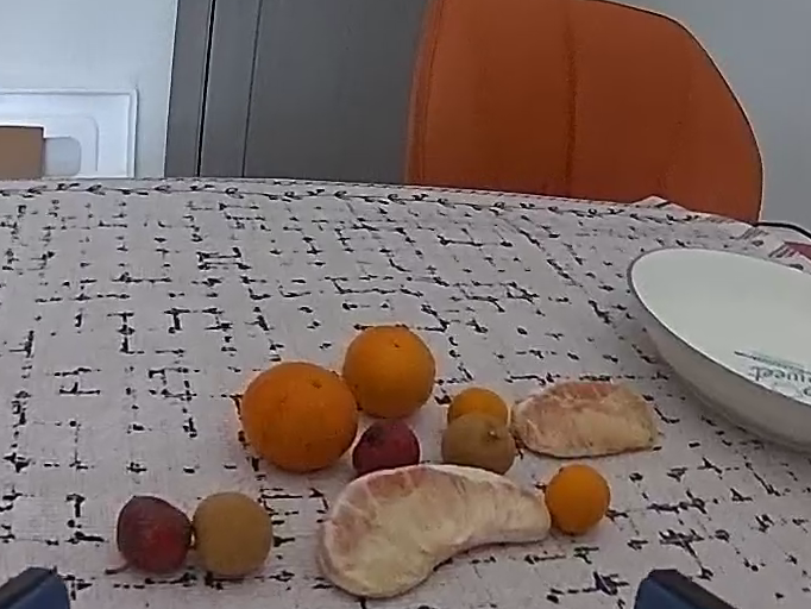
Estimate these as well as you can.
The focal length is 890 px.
Query: Would a 1 centimetre gap between the fingers be wide enough for the red fruit near x=156, y=537? Yes or no?
Result: No
Query: Taking the red fruit near x=156, y=537 as the fixed target, in which direction, right or left, must the white bowl near x=783, y=349 travel within the frame?
Result: Left
Query: Which way should someone move the brown-green round fruit near x=228, y=526 so it appears centred left-to-right in the photo, with the camera unchanged?
Result: Right
Query: Relative to where the red fruit near x=156, y=537 is, is the white bowl near x=783, y=349 farther from the lens or closer to it?
Result: Farther
Query: In camera depth, does carrying the white bowl near x=783, y=349 to the brown-green round fruit near x=228, y=526 take it farther from the lens or closer to the lens?
Result: Closer
Query: Would the brown-green round fruit near x=228, y=526 be narrow enough for fingers opened to 5 centimetres? Yes or no?
Result: Yes
